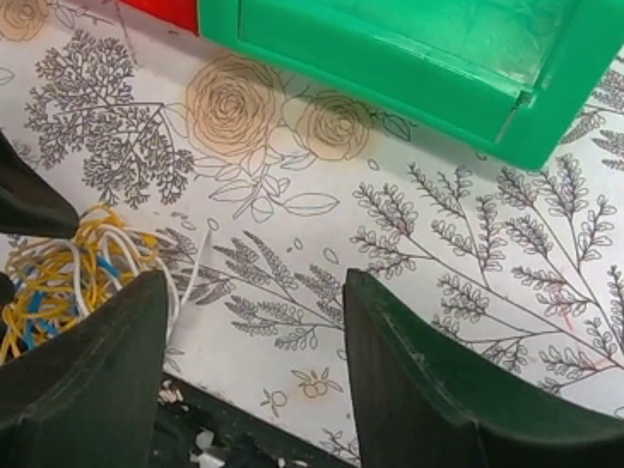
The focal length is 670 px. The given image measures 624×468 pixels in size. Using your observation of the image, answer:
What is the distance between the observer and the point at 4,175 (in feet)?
0.64

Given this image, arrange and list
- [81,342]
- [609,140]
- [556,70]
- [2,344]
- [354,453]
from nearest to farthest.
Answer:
1. [81,342]
2. [556,70]
3. [609,140]
4. [354,453]
5. [2,344]

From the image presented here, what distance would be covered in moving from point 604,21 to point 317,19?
3.15 inches

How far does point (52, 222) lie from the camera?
203 mm

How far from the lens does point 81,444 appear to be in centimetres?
7.8

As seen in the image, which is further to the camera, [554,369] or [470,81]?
[554,369]

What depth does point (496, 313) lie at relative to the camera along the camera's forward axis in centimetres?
24.0

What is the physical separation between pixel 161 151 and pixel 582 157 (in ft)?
0.51

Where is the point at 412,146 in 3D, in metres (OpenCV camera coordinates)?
(0.036, -0.032, 0.243)

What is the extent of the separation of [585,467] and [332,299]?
20.5 centimetres

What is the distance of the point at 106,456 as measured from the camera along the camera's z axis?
9.0cm

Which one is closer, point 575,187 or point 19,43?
point 575,187

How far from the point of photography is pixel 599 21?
16.2 centimetres

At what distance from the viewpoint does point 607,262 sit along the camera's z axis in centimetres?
23.2

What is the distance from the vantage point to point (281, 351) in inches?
10.07

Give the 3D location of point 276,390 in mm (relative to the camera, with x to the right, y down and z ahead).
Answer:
(-14, 59, 257)

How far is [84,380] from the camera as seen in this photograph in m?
0.08

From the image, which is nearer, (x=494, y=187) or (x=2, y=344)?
(x=494, y=187)

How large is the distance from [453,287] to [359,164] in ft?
0.18

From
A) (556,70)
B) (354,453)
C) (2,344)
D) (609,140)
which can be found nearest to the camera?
(556,70)

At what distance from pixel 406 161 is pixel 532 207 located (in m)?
0.05

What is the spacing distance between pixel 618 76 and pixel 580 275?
68 mm

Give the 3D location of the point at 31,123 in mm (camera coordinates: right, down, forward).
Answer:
(-119, -47, 275)
